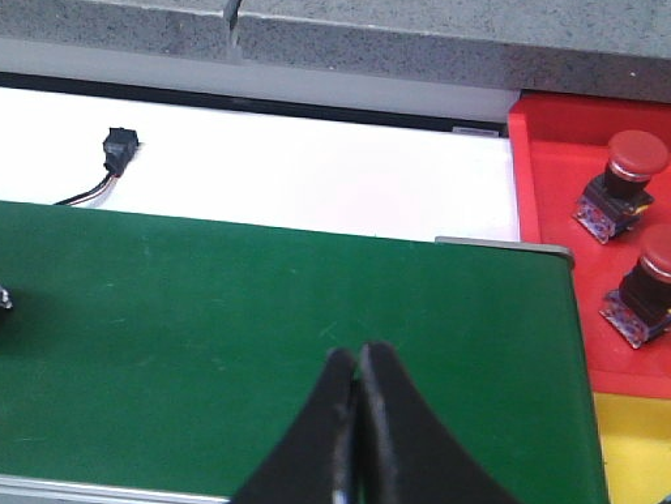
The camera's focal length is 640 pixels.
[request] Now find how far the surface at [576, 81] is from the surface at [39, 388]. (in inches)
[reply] 15.5 in.
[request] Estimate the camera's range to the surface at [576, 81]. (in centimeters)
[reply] 45.8 cm.
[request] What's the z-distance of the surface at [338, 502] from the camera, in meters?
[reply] 0.071 m.
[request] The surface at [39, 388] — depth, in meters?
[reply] 0.304 m.
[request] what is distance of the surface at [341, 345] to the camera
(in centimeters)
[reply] 32.0 cm.
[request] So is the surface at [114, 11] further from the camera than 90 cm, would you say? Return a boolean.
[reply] False
